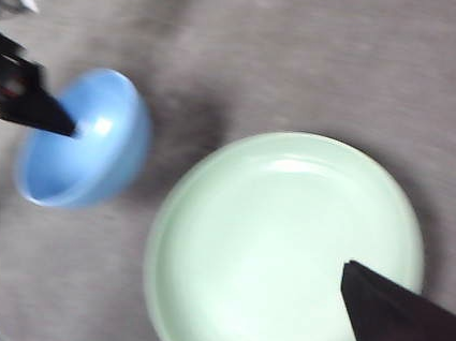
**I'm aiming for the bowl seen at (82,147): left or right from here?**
Left.

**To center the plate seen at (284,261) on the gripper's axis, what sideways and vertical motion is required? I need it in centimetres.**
Right 9.1 centimeters, down 13.2 centimeters.

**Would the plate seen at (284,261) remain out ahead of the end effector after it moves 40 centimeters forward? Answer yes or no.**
No.

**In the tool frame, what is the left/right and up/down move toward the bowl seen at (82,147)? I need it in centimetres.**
Left 8.3 centimeters, down 9.1 centimeters.

